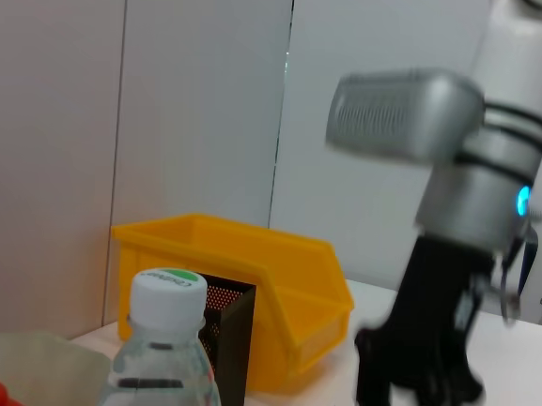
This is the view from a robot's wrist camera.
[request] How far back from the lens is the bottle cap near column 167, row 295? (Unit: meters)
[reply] 0.229m
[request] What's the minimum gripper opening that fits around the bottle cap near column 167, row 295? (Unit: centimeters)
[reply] 3.1cm
